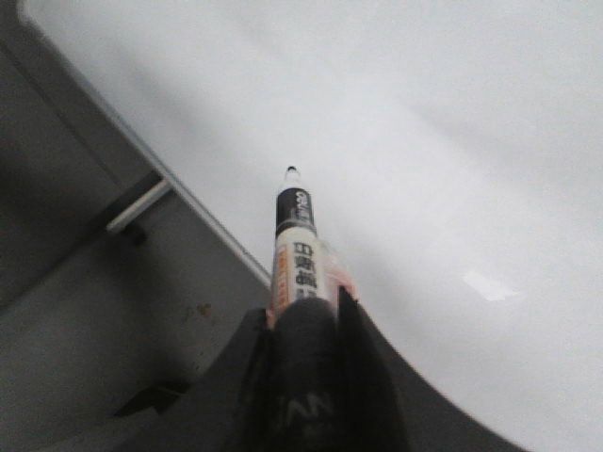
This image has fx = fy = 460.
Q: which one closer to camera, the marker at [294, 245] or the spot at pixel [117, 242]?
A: The marker at [294, 245], by the look of it.
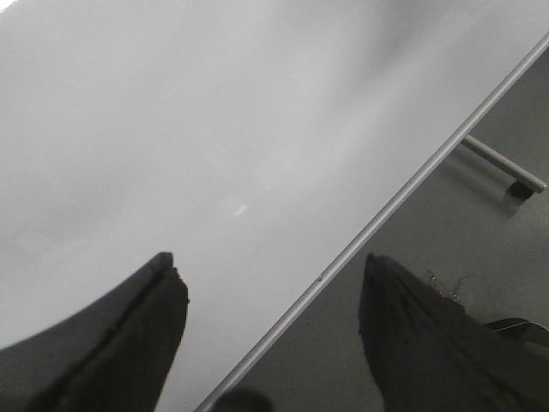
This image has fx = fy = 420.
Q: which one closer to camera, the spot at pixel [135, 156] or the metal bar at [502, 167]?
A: The spot at pixel [135, 156], by the look of it.
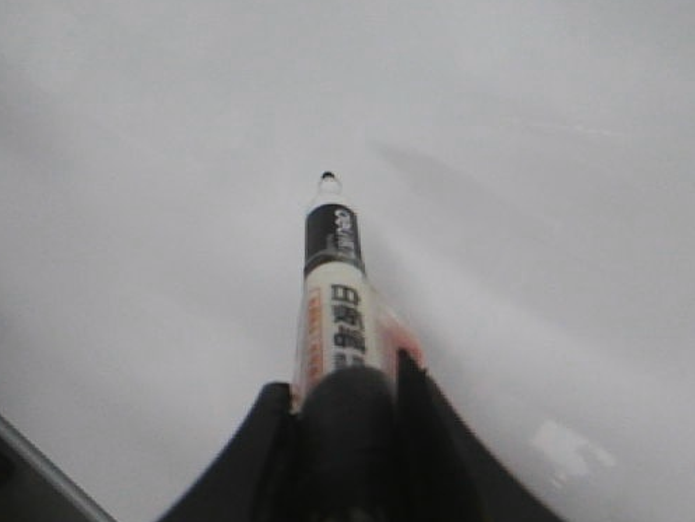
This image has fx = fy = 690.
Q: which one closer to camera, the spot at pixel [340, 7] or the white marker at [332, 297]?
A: The white marker at [332, 297], by the look of it.
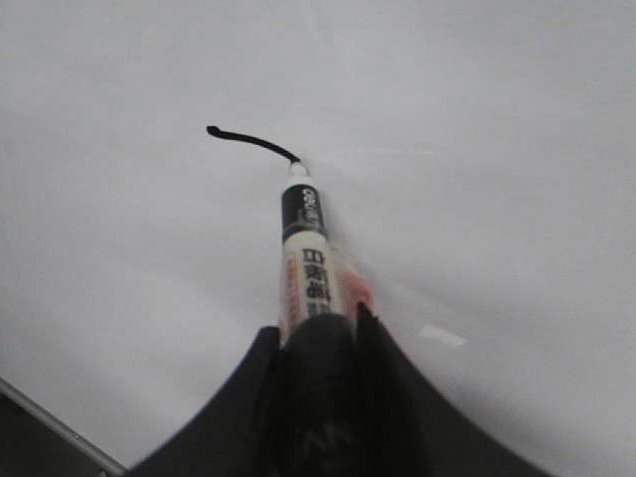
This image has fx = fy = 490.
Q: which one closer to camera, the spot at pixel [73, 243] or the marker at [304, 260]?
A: The marker at [304, 260], by the look of it.
